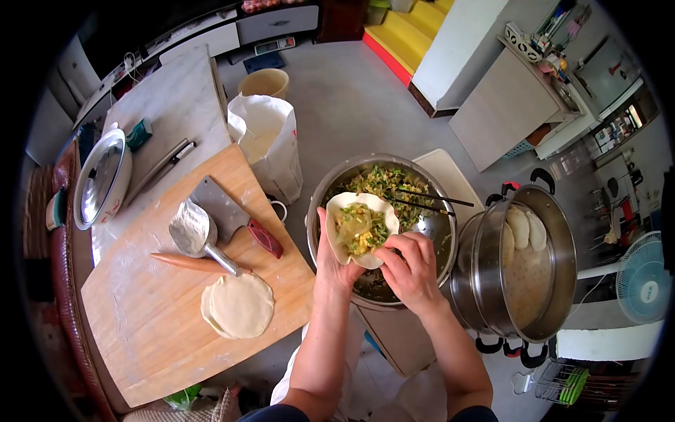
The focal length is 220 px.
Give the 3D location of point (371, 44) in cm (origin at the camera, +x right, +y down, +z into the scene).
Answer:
(18.7, -148.5, 136.6)

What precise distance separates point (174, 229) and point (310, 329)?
417 mm

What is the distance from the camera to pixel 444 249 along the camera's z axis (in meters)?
0.469

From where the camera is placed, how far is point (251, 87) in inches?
33.06

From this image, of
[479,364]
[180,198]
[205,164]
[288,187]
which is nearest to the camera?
[479,364]

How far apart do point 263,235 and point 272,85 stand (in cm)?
82.7

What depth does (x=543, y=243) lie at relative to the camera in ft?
1.241

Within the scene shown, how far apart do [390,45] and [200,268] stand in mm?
1869

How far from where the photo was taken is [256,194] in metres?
0.483

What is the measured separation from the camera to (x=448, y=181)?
0.584 meters

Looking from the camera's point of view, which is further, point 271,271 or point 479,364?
point 271,271

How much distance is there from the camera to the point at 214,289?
39.9 centimetres

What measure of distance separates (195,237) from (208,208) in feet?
0.261

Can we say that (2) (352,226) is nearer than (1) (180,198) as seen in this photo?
Yes

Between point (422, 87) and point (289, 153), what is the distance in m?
1.035

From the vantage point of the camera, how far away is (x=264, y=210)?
18.76 inches

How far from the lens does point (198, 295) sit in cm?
40.0

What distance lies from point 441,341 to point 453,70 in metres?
1.245

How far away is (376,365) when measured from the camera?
0.836 m

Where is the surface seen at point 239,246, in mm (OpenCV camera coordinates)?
(-248, 58, 440)

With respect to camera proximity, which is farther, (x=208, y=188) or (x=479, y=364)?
(x=208, y=188)

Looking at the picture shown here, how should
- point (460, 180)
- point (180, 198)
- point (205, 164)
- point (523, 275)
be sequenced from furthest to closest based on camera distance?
point (460, 180), point (205, 164), point (180, 198), point (523, 275)

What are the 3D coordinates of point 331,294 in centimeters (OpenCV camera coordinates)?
(-2.7, 11.3, 31.7)
